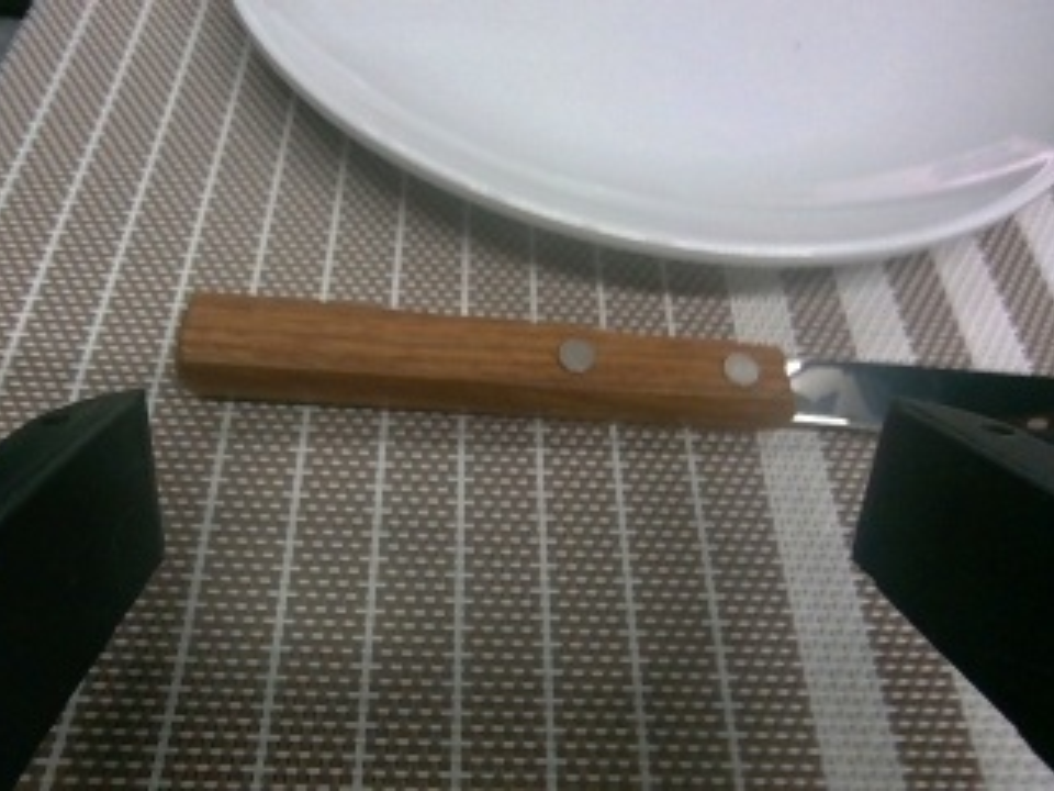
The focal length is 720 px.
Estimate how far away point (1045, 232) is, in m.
0.151
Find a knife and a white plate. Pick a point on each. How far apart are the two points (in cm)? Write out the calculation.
Knife: at (265, 351), depth ≈ 11.0 cm
White plate: at (759, 133), depth ≈ 15.6 cm
Gap across the image ≈ 10.9 cm
Depth gap = 15.6 − 11.0 = 4.6 cm
Straight-line distance = √(gap across the image² + depth gap²) = √(10.9² + 4.6²) = 11.8 cm
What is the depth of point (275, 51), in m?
0.133
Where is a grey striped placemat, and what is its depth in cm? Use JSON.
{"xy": [492, 601], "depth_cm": 10.5}
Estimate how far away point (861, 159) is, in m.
0.151
